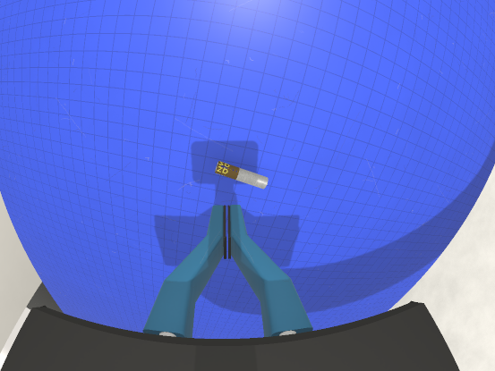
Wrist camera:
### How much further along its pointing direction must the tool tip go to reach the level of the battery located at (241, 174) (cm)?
5.2 centimeters ahead.

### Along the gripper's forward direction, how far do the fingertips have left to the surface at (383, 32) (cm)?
Estimated 5.1 centimeters.

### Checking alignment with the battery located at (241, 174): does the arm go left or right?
Right, judging by the image.

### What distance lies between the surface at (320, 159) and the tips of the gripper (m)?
Something like 0.100 meters.

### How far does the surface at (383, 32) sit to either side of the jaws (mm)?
That's 127 millimeters to the right.

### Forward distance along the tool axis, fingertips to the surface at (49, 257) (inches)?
Around 3.4 inches to go.

